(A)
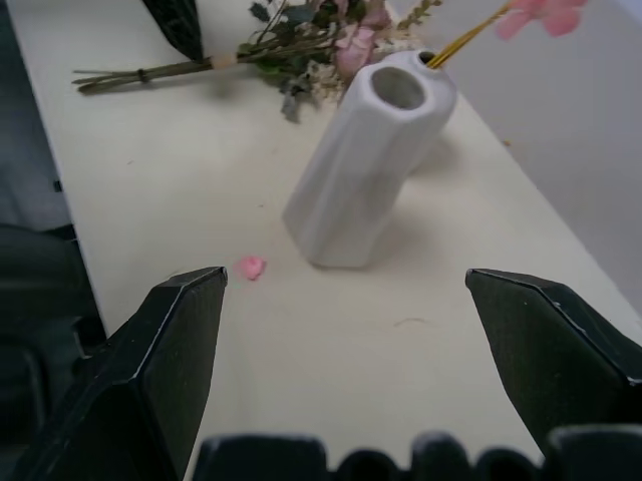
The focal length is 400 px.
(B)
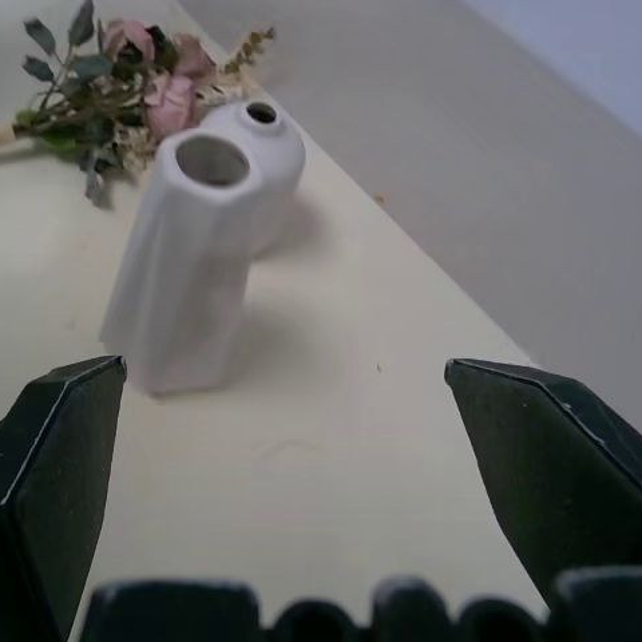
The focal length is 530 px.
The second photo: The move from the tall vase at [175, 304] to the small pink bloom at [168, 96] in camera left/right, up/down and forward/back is 2.1 centimeters left, 14.5 centimeters up and 11.7 centimeters forward.
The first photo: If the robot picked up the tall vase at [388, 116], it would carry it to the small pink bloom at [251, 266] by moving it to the left in the frame.
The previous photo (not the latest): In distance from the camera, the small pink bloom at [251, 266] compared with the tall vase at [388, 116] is farther.
